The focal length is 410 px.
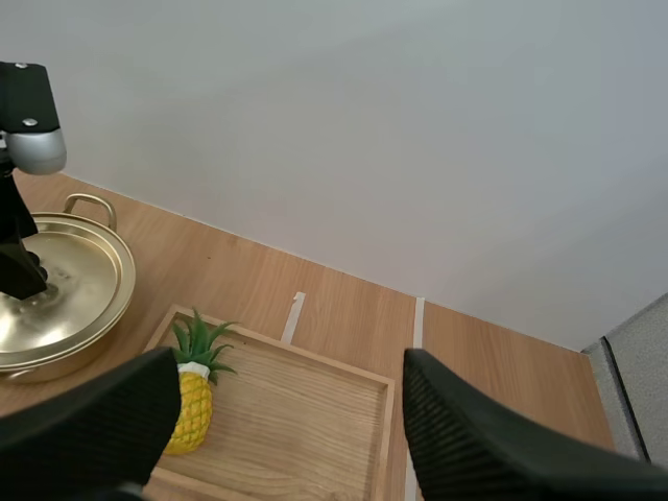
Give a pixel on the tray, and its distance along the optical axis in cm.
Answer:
(314, 418), 41.4 cm

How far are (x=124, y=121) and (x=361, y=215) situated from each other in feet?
0.972

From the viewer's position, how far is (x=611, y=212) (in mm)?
422

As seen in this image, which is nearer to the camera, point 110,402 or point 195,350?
point 110,402

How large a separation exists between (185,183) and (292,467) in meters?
0.354

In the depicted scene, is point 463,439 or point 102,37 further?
point 102,37

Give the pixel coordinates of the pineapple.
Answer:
[188, 406]

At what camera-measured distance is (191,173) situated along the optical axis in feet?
1.638

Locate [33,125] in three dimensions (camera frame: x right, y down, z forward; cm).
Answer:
(-17.9, -7.6, 23.7)

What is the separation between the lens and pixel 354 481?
1.260 feet

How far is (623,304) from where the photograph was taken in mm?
512

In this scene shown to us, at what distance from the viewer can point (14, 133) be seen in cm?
23.1

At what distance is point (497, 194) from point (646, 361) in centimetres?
29.7

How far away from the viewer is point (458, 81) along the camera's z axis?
36.1 centimetres

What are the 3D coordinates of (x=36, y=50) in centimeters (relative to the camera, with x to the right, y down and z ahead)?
(-31.6, -21.5, 42.2)

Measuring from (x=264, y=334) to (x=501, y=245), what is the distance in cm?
30.0

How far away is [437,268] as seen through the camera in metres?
0.529

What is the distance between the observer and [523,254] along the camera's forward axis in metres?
0.484

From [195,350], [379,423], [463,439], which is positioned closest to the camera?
[463,439]
